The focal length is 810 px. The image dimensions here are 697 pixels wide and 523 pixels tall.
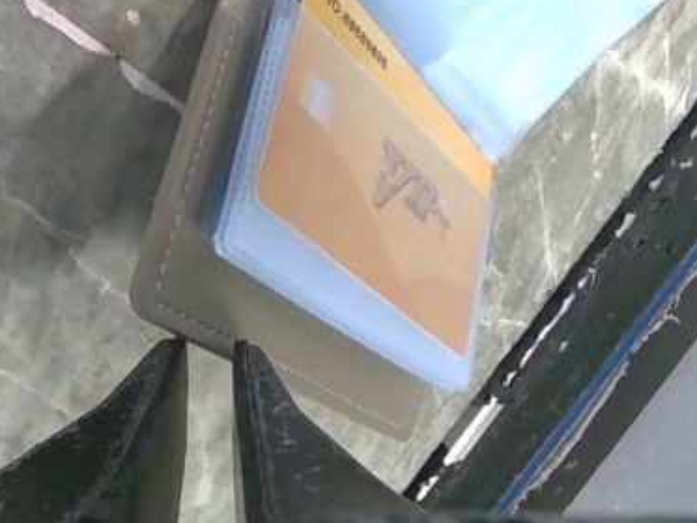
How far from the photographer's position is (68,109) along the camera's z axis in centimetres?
14.7

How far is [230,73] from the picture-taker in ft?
0.482

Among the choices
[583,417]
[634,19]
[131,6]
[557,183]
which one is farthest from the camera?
[583,417]

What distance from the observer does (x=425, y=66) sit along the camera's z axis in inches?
7.47

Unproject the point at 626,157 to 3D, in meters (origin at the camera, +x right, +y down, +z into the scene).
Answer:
(0.092, -0.035, 0.284)

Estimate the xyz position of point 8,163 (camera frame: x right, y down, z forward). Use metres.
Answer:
(-0.063, -0.018, 0.144)

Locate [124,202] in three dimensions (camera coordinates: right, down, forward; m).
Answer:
(-0.047, -0.012, 0.164)

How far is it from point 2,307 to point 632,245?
237 mm

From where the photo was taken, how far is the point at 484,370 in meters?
0.293

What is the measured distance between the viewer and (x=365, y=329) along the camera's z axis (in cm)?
16.1

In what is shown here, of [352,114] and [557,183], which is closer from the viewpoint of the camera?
[352,114]

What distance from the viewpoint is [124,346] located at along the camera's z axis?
0.182m

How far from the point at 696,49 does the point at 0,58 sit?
0.750ft

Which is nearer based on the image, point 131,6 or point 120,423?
point 120,423

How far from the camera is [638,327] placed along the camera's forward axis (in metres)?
0.349

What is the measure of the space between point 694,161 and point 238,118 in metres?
0.224

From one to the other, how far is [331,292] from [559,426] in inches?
8.86

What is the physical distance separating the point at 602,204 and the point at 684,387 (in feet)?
0.550

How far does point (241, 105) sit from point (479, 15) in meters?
0.068

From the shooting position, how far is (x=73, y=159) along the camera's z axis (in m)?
0.152

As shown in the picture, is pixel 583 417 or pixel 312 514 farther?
pixel 583 417

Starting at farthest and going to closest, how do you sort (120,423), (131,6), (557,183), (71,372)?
(557,183)
(71,372)
(131,6)
(120,423)

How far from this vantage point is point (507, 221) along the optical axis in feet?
0.844
